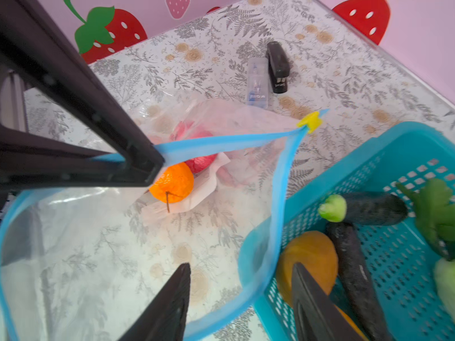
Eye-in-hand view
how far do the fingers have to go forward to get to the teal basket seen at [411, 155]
It's 15.3 centimetres.
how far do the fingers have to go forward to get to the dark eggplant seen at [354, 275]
It's 8.5 centimetres.
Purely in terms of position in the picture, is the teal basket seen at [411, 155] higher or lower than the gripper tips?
In the picture, the teal basket seen at [411, 155] appears higher than the gripper tips.
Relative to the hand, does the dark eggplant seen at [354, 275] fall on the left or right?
Hmm, right.
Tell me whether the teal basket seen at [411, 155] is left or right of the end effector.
Right, that's it.
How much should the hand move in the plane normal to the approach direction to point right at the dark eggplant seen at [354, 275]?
Shift 13.7 centimetres to the right and 12.3 centimetres down.
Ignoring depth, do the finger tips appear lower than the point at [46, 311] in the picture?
No.
